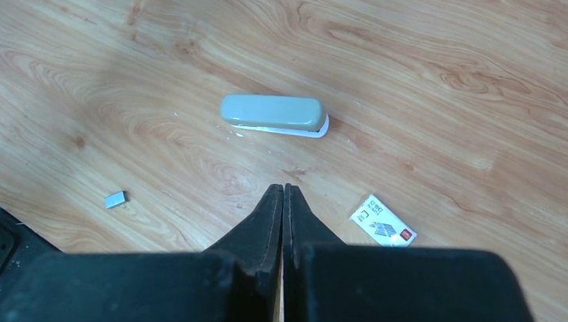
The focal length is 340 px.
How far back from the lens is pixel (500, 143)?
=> 31.9 cm.
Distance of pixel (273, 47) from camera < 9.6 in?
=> No.
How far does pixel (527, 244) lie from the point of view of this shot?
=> 30.5 cm.
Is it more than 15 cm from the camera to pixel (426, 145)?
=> Yes.
